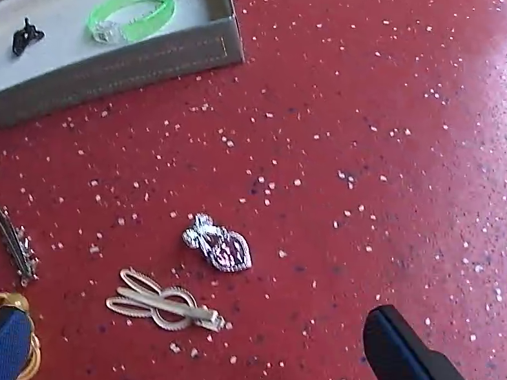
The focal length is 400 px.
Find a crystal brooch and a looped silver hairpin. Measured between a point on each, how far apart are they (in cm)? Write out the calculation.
Crystal brooch: at (219, 248), depth ≈ 17.8 cm
Looped silver hairpin: at (164, 308), depth ≈ 17.3 cm
Difference across the image ≈ 3.6 cm
Depth difference = 17.8 − 17.3 = 0.5 cm
Total distance = √(difference across the image² + depth difference²) = √(3.6² + 0.5²) = 3.6 cm
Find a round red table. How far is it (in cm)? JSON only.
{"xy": [432, 143], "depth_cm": 18.8}
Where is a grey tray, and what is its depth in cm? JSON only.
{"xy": [77, 85], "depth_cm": 25.8}
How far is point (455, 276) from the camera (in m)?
0.148
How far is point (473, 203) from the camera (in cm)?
16.3
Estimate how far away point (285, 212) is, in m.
0.189
